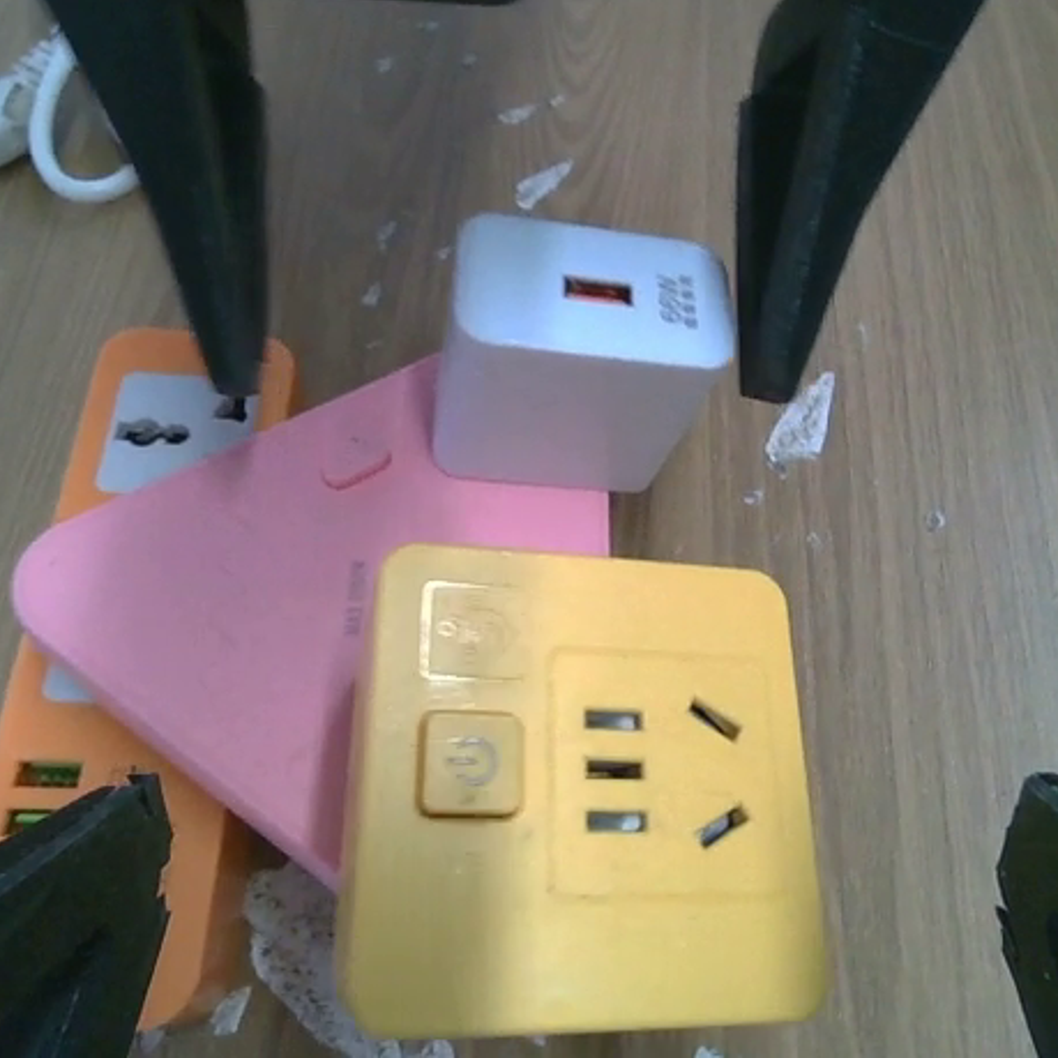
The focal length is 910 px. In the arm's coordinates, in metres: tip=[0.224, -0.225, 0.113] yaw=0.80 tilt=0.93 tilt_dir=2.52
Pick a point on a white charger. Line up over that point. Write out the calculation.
White charger: at (588, 344)
Going straight down, the gripper lands at: (605, 854)
Offset right in the image ≈ -0.002 m
Offset up in the image ≈ 0.083 m
Image right, in the arm's axes = (cos(yaw), sin(yaw)) = (cos(0.80), sin(0.80)) = (0.697, 0.717)
Image up, in the arm's axes = (-sin(yaw), cos(yaw)) = (-0.717, 0.697)
Move = offset right * image right + offset up * image up = -0.002 * (0.697, 0.717) + 0.083 * (-0.717, 0.697) = (-0.061, 0.056) m
Goal = tip + move = (0.224, -0.225) + (-0.061, 0.056) = (0.163, -0.169) m
Length of the move = sqrt((-0.061)^2 + 0.056^2) = 0.083 m
Lined up before moving (within 0.02 m)? 0.083 >= 0.02, so no
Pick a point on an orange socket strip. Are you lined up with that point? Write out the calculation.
Orange socket strip: at (56, 747)
Going straight down, the gripper lands at: (605, 854)
Offset right in the image ≈ -0.123 m
Offset up in the image ≈ 0.030 m
Image right, in the arm's axes = (cos(yaw), sin(yaw)) = (cos(0.80), sin(0.80)) = (0.697, 0.717)
Image up, in the arm's axes = (-sin(yaw), cos(yaw)) = (-0.717, 0.697)
Move = offset right * image right + offset up * image up = -0.123 * (0.697, 0.717) + 0.030 * (-0.717, 0.697) = (-0.107, -0.067) m
Goal = tip + move = (0.224, -0.225) + (-0.107, -0.067) = (0.117, -0.292) m
Length of the move = sqrt((-0.107)^2 + (-0.067)^2) = 0.126 m
Lined up (within 0.02 m)? 0.126 >= 0.02, so no
